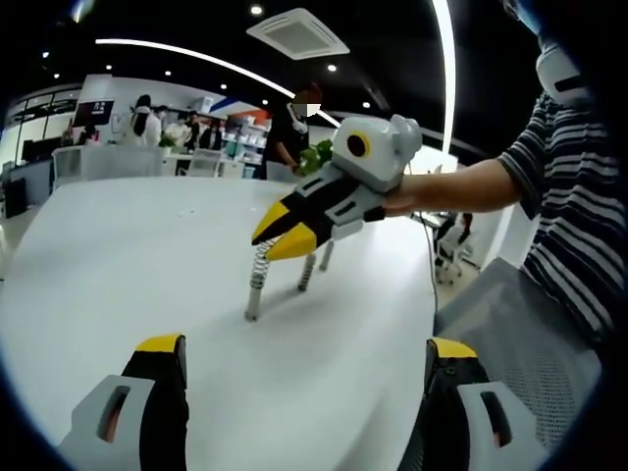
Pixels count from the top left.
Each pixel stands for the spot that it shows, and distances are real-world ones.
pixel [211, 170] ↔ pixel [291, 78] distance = 301 centimetres
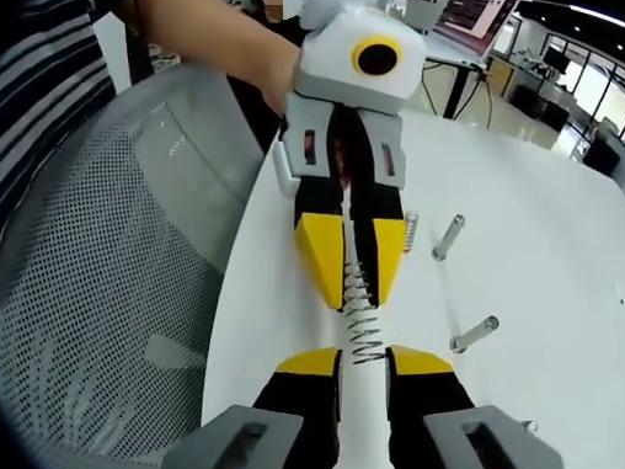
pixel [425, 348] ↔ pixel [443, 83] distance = 385 centimetres
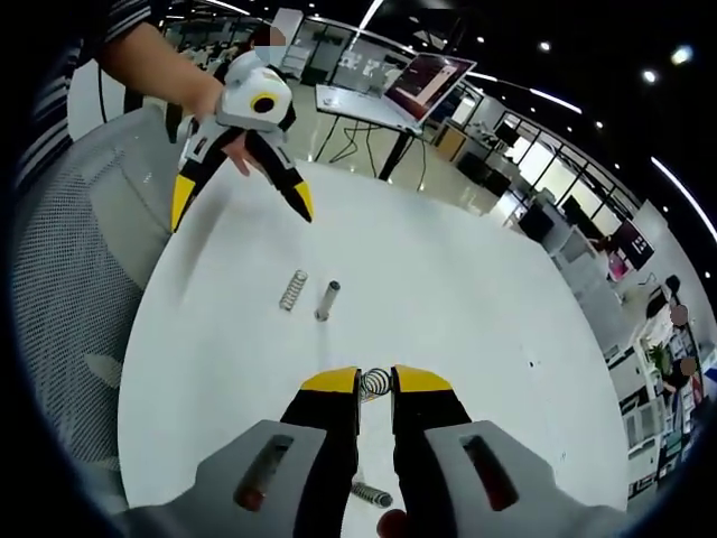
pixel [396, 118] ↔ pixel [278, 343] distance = 57 centimetres
